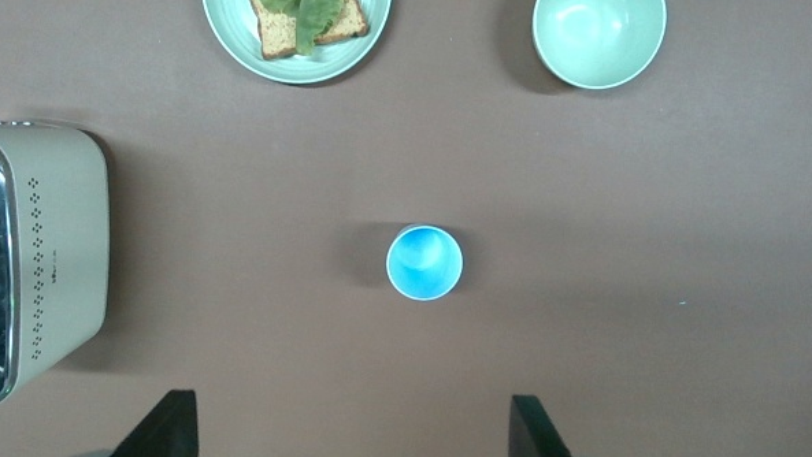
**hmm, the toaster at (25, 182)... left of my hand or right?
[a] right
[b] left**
[b] left

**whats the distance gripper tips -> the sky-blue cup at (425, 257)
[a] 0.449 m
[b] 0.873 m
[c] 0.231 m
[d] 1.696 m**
[a] 0.449 m

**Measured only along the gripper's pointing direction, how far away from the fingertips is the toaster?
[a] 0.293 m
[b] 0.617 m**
[a] 0.293 m

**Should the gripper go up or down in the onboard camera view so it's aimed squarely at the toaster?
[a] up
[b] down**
[a] up

